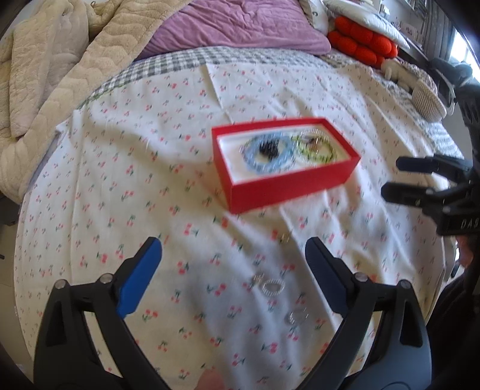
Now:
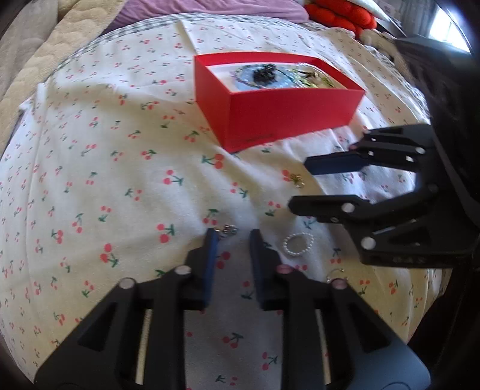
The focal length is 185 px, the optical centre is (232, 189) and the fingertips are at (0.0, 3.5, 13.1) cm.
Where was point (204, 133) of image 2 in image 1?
[216, 198]
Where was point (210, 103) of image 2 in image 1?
[222, 172]
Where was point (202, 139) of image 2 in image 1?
[214, 204]
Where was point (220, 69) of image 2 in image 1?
[232, 140]
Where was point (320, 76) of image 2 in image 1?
[322, 140]
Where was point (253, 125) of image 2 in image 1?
[252, 199]
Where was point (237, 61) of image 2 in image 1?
[248, 131]
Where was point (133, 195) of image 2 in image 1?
[163, 239]
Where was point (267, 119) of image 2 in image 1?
[264, 195]
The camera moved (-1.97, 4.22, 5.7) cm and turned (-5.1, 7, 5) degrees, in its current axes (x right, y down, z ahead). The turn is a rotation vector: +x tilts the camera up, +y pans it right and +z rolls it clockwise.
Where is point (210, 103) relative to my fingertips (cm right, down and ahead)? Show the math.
Same point in image 1: (222, 172)
Lens distortion: too large to triangulate
Depth ≈ 14.7 cm
Right of the camera ≈ -1.9 cm
Down from the camera ≈ -7.4 cm
Offset = (right, down, depth) − fingertips = (-1.9, -7.4, 14.7) − (0.0, 3.5, 13.1) = (-1.9, -10.9, 1.6) cm
Between the fingers? no
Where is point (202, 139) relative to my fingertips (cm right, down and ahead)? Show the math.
Same point in image 1: (214, 204)
Lens distortion: small
Without the rotation = (214, 204) rotated by (5.1, -7, -5) degrees = (192, 190)
Parallax in y = 190 − 139 = 51 px
Pixels from centre = 190 − 189 = 1 px
Depth = (focal length × move down − pixels from centre × move ahead) ÷ parallax = (185 × 4.22 − 1 × 5.7) ÷ 51 = (780.7 − 5.7) ÷ 51 = 775 ÷ 51 = 15.2 cm
Right of the camera ≈ -2.6 cm
Down from the camera ≈ -4.3 cm
Offset = (right, down, depth) − fingertips = (-2.6, -4.3, 15.2) − (0.0, 3.5, 13.1) = (-2.6, -7.8, 2.1) cm
Between the fingers? no
